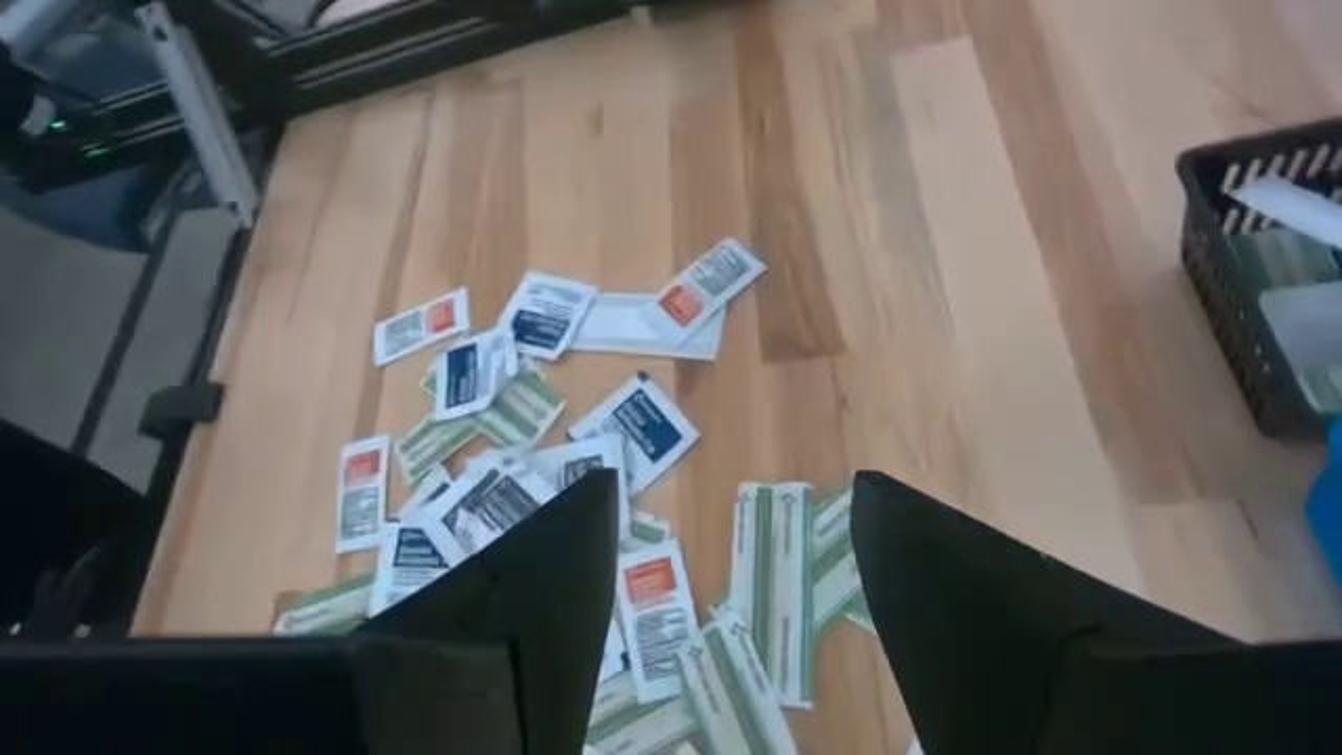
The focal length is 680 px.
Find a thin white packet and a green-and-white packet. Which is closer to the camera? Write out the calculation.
Thin white packet: at (552, 300), depth ≈ 38.0 cm
Green-and-white packet: at (728, 688), depth ≈ 26.6 cm
Compare the depths: 26.6 < 38.0
Closer to the camera: green-and-white packet
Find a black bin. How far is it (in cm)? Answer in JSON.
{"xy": [1296, 154], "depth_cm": 24.6}
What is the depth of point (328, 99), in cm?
53.1
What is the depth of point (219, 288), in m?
0.479
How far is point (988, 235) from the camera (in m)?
0.320
